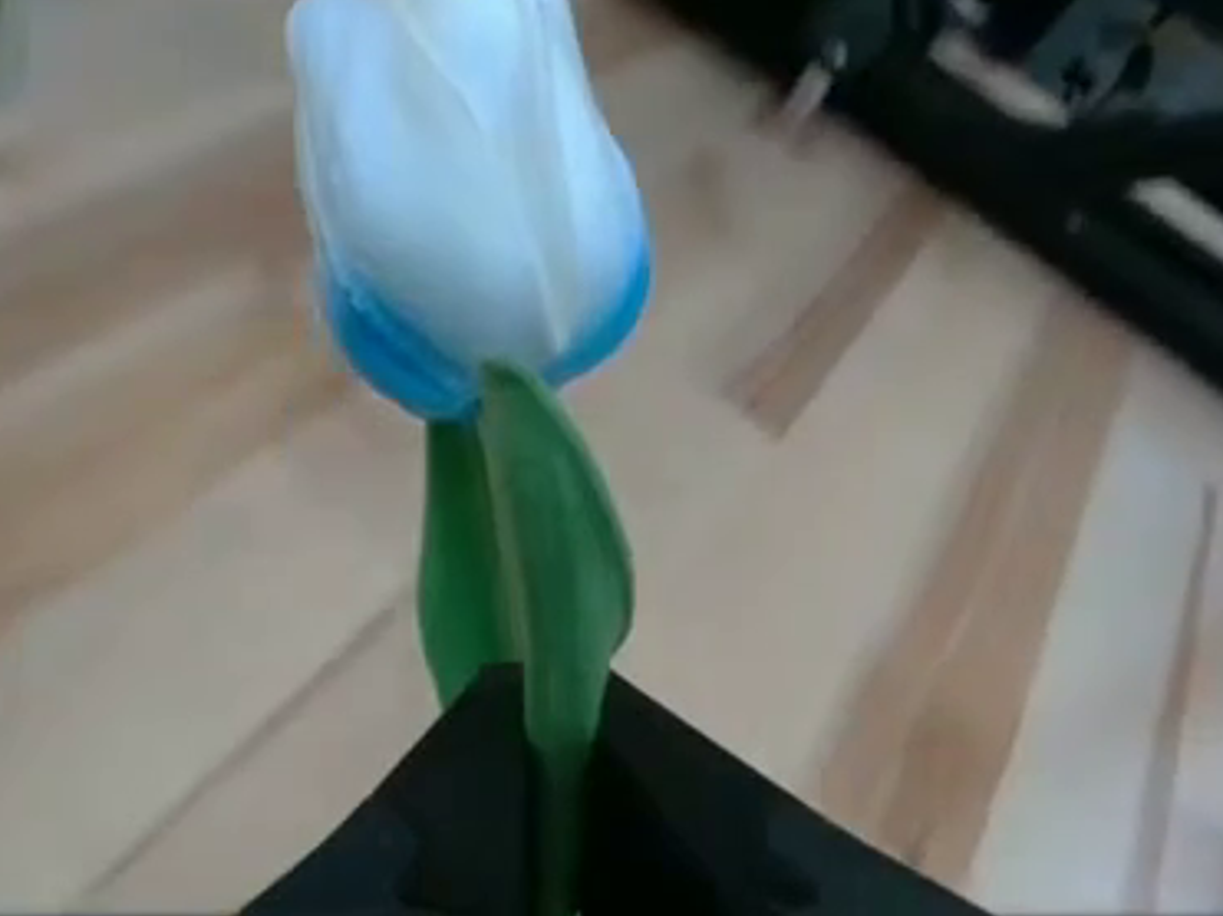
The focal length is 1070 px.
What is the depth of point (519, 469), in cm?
8.9
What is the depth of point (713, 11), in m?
0.470
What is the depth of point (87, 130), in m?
0.287
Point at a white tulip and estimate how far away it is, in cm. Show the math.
Location: (469, 192)
Edge pixels: (308, 215), (598, 116)
Size in pixels = √((598 - 308)² + (215 - 116)²) = 306 px
Actual size ≈ 2.7 cm
Depth = focal length × actual size / size in pixels = 1070 × 2.7 / 306 = 9.4 cm
